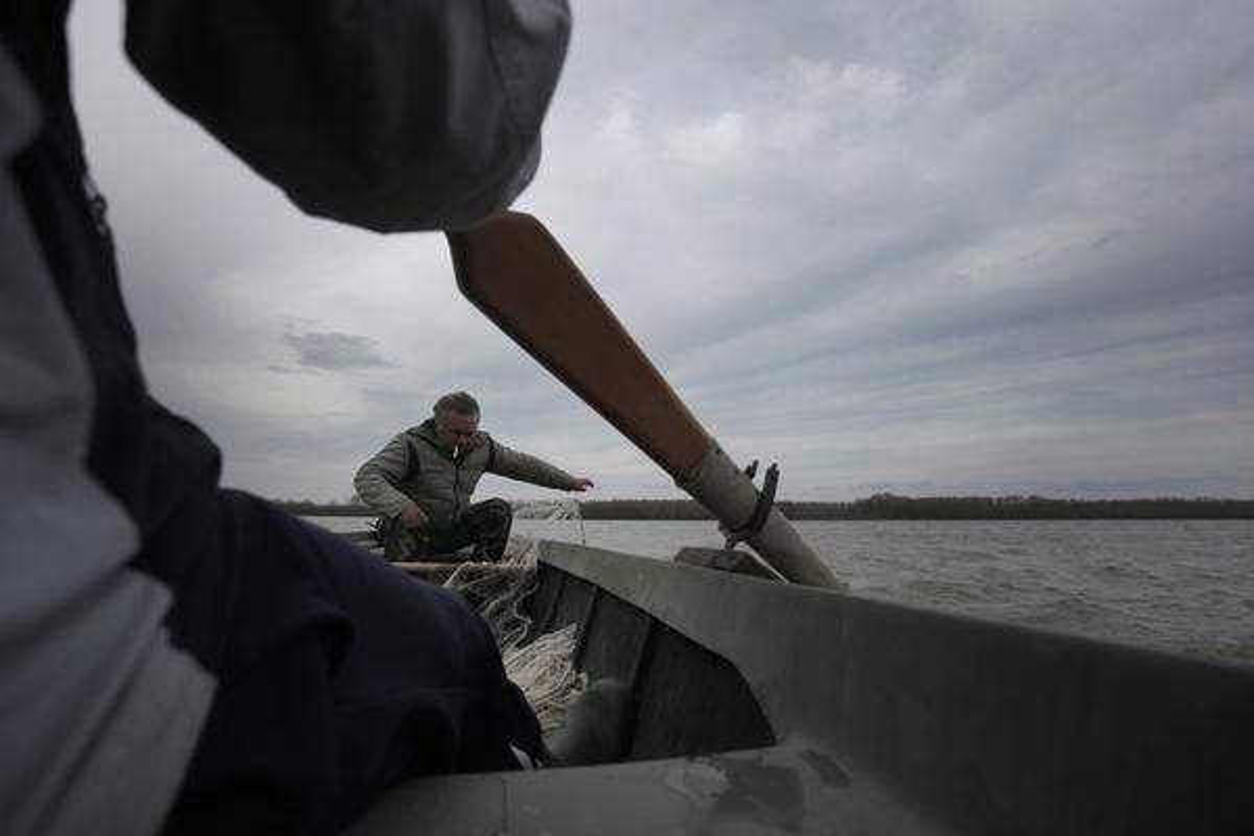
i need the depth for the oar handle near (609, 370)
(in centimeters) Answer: It's about 222.1 cm away.
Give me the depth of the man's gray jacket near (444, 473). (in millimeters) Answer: I'd estimate 3877 mm.
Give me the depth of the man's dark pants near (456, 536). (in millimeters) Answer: Looks like 3857 mm.
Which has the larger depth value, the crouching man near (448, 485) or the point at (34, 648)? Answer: My answer is the crouching man near (448, 485).
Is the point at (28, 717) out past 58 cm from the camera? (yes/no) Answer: Yes
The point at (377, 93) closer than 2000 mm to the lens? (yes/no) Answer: Yes
